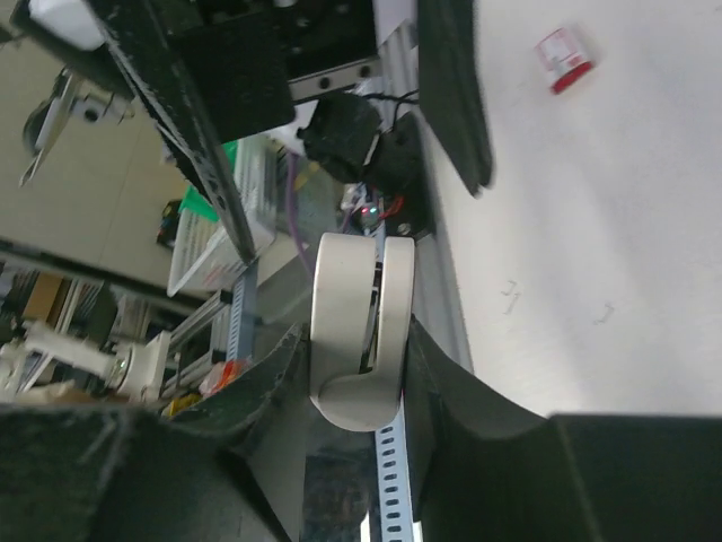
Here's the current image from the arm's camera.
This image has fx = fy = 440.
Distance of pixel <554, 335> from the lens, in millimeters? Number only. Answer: 342
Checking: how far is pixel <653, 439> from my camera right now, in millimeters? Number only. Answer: 32
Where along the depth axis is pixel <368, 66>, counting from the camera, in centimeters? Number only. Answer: 20.4
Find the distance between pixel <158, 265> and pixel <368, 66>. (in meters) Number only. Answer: 2.705
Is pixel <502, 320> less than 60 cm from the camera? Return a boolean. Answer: True
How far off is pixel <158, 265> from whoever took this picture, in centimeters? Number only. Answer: 261.5
